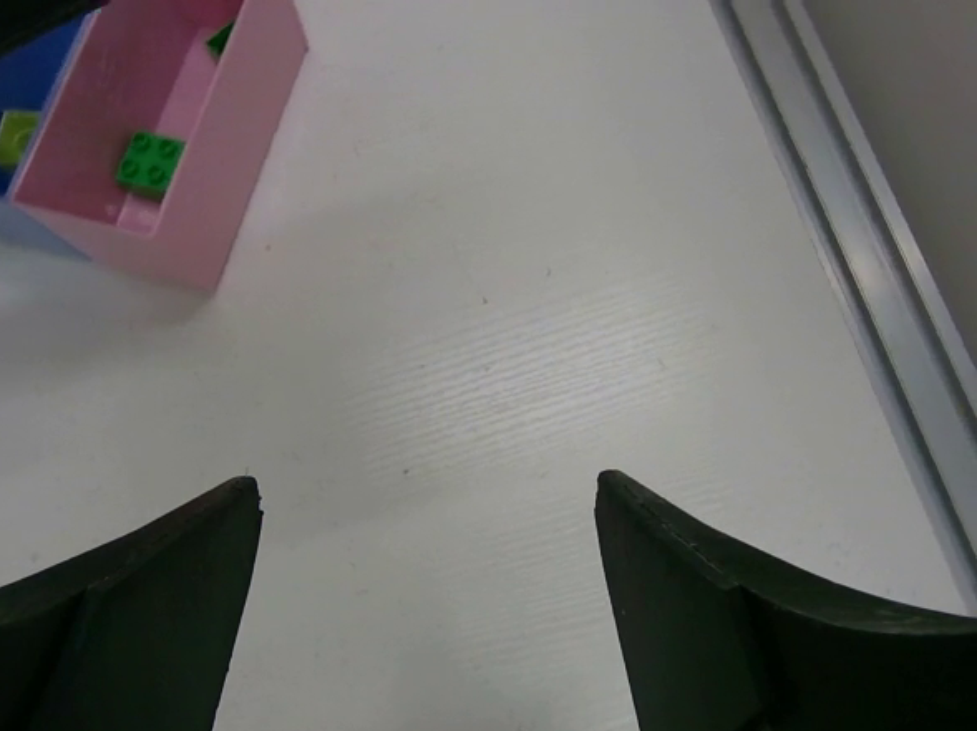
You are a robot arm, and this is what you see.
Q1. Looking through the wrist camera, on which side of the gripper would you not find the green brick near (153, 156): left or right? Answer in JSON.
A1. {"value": "right"}

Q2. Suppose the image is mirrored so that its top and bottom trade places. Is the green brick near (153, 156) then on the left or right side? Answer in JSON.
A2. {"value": "left"}

